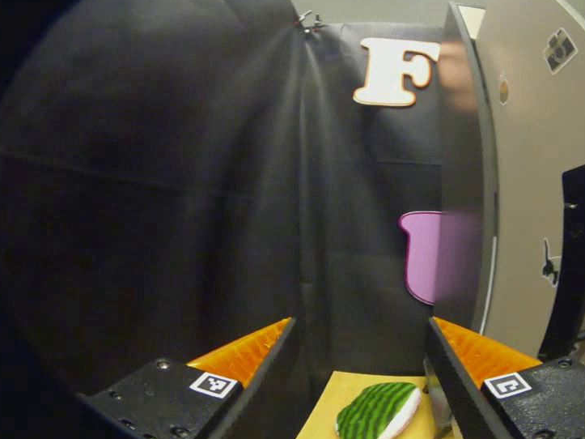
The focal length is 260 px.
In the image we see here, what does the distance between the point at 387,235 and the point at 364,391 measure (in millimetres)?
460

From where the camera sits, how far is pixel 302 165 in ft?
2.185

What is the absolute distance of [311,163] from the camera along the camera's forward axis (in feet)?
2.217

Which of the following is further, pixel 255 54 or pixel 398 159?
pixel 398 159

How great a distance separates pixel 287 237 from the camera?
61.3cm

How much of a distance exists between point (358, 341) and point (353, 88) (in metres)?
0.851

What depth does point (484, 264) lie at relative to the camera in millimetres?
255

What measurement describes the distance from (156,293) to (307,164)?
0.509 metres

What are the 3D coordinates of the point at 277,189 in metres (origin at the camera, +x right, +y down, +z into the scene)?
(-0.035, -0.076, 0.596)

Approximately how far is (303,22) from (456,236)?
95.4 cm

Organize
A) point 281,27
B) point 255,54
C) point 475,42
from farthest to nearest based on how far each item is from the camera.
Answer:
point 281,27, point 255,54, point 475,42

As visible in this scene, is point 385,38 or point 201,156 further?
point 385,38

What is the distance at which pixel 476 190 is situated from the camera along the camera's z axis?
29.1 cm

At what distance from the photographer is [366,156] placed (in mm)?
650

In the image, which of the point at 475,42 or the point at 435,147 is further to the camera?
the point at 435,147

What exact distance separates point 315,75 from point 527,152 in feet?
2.283

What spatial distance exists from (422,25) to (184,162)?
0.881 meters

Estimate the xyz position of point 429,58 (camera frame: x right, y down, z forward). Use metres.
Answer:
(0.374, -0.559, 0.557)

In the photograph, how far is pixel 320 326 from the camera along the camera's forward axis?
0.655 metres

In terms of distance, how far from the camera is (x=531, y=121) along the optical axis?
16.3 cm

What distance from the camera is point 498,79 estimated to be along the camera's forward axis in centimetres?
21.6

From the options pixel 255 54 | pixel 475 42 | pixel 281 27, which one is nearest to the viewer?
pixel 475 42

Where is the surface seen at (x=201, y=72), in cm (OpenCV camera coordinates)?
(-16.7, -25.7, 33.8)
